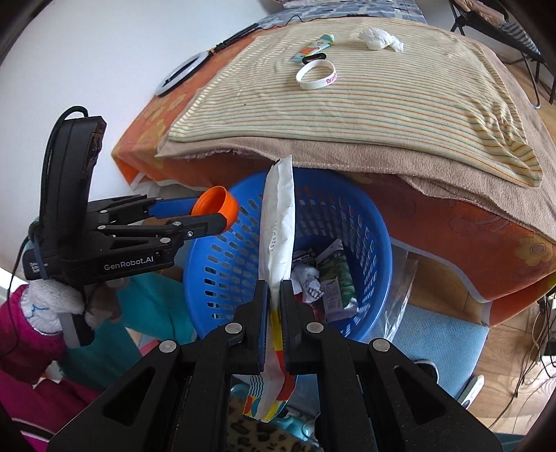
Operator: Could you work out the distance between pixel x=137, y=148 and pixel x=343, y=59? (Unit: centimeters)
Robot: roughly 50.1 cm
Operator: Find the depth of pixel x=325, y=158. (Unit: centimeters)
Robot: roughly 18.6 cm
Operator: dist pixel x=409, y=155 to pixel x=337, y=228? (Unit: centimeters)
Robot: roughly 21.0 cm
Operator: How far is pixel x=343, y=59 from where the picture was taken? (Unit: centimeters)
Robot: roughly 23.5 cm
